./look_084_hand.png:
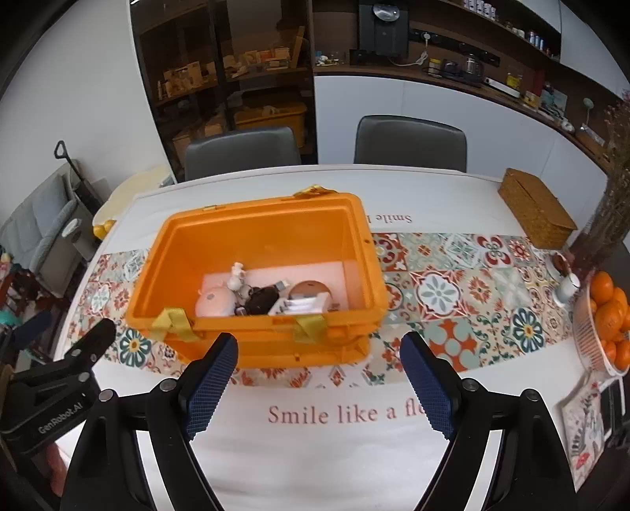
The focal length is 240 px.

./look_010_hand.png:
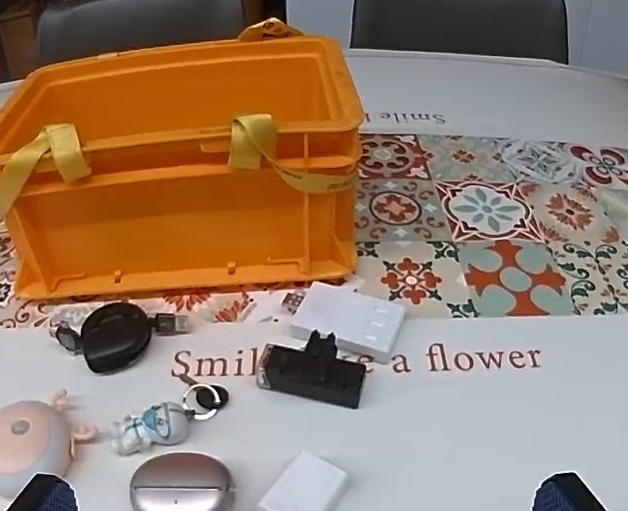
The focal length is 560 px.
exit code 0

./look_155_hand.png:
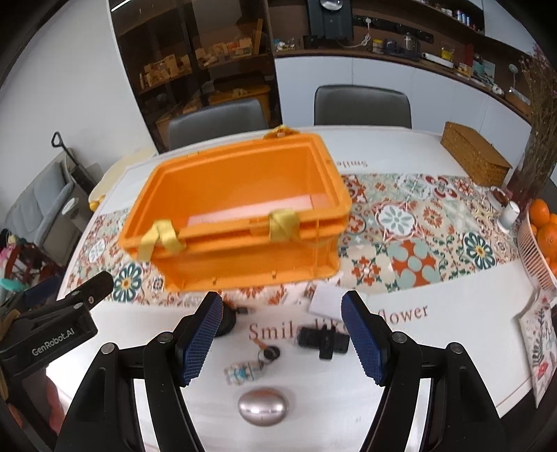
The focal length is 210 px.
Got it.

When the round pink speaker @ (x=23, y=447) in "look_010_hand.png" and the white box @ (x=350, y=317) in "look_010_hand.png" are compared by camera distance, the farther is the white box.
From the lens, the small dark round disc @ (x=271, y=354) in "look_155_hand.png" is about 0.258m away.
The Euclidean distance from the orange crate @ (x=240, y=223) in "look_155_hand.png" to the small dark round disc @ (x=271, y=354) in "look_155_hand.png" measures 0.177m.
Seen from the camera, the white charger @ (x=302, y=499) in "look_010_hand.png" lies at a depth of 0.293m.
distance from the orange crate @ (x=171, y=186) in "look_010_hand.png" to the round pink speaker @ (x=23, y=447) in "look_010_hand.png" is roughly 0.205m
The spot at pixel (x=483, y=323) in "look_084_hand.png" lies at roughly 0.342m from the camera.
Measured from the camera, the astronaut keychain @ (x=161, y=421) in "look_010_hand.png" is 0.328m away.
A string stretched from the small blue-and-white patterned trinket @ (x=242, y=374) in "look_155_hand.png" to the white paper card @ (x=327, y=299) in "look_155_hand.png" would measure 0.153m.
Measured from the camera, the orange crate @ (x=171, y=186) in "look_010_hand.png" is 0.389m away.
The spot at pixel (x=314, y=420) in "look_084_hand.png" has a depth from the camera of 0.277m.
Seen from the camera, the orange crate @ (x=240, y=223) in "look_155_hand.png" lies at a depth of 0.212m.
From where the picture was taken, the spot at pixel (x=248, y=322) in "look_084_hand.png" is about 0.212m away.
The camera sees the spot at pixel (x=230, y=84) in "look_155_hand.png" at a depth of 1.166m.
